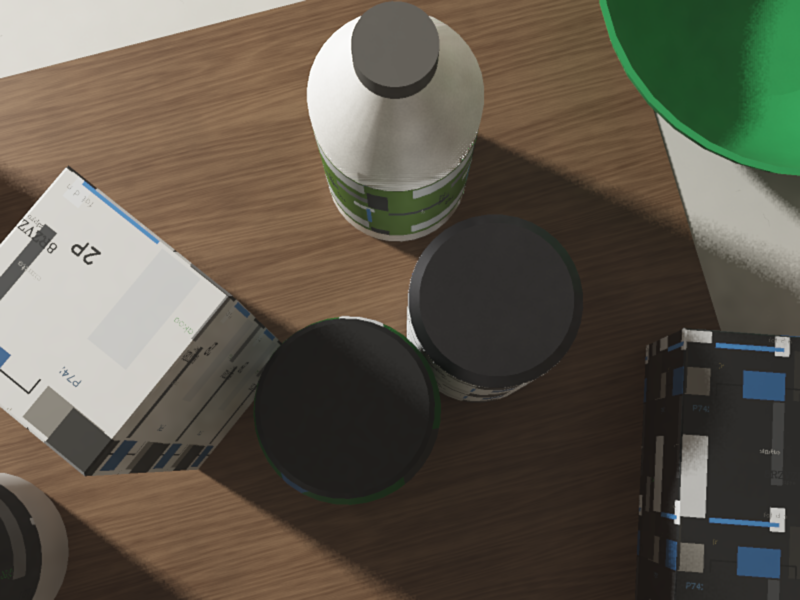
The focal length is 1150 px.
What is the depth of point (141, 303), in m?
0.355
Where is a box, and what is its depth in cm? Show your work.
Position in the image: (119, 339)
Edges: (36, 435), (181, 255)
Size in pixels = √((181 - 36)² + (435 - 255)²) = 231 px
Physical size ≈ 7.0 cm
Distance = focal length · physical size / size in pixels = 1150 · 7.0 / 231 = 34.8 cm
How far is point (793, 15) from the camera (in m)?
0.567
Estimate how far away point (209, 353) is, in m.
0.384
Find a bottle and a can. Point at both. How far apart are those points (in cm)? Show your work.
Bottle: at (396, 119), depth ≈ 41.0 cm
Can: at (493, 306), depth ≈ 42.8 cm
Offset in the image plane ≈ 7.6 cm
Depth offset = 42.8 - 41.0 = 1.8 cm
Distance = √(offset in the image plane² + depth offset²) = √(7.6² + 1.8²) = 7.8 cm
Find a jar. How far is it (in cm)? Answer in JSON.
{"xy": [347, 410], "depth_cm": 40.5}
